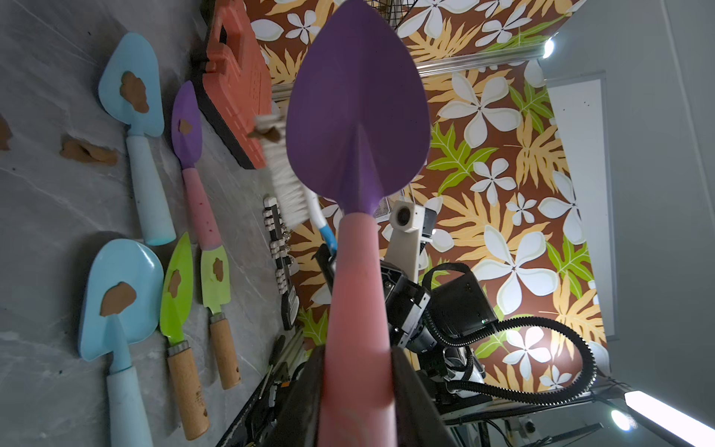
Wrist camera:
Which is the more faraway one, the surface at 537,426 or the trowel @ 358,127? surface at 537,426
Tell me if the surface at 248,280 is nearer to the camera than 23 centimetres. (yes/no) No
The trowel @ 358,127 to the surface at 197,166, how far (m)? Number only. 0.334
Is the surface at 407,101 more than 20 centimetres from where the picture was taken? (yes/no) No
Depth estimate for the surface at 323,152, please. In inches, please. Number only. 4.8
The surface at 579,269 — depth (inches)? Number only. 31.3
